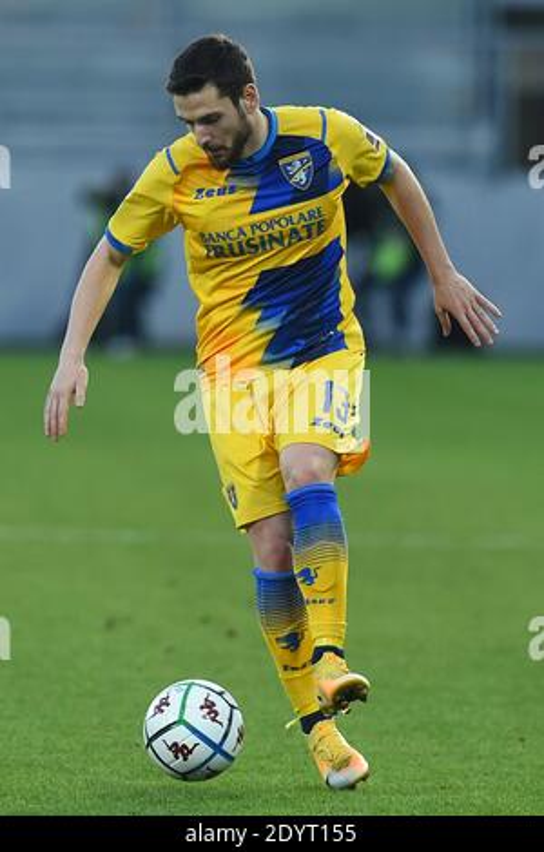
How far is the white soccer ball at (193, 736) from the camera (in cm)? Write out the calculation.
Endpoints: (142, 730), (244, 730)
True span ≈ 29.6 cm
Span in pixels = 244 - 142 = 102 px
Focal length ≈ 4330 px
Depth = focal length · true span / span in pixels = 4330 · 29.6 / 102 = 1256.5 cm
